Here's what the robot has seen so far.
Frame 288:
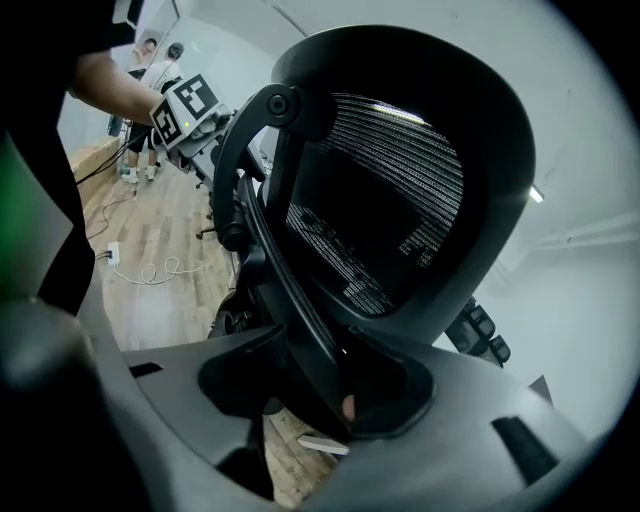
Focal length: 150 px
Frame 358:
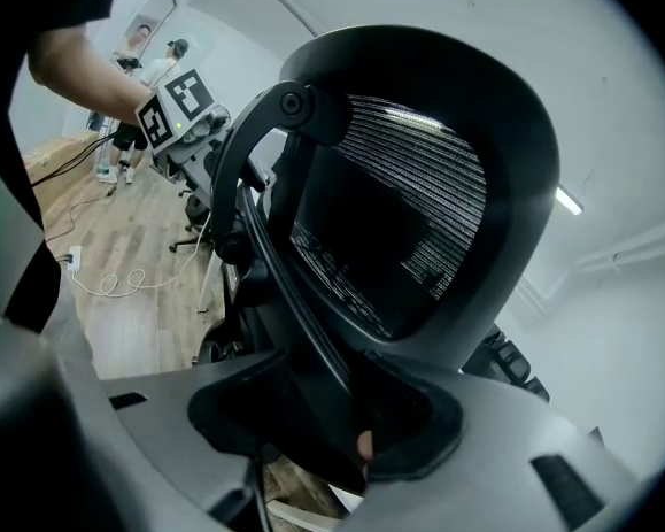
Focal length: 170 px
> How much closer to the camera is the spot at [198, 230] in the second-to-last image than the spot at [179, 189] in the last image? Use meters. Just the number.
0.47
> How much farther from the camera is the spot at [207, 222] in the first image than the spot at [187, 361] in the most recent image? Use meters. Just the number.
0.73
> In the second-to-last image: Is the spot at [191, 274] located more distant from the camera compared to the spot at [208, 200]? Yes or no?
No
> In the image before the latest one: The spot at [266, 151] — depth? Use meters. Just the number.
1.81
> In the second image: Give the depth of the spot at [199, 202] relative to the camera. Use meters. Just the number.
1.04
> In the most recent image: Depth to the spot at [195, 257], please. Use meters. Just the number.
1.30
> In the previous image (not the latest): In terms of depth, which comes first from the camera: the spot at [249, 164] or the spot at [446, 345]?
spot at [249, 164]
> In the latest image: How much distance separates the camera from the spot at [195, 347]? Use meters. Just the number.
0.84
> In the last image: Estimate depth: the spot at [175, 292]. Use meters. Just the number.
0.97
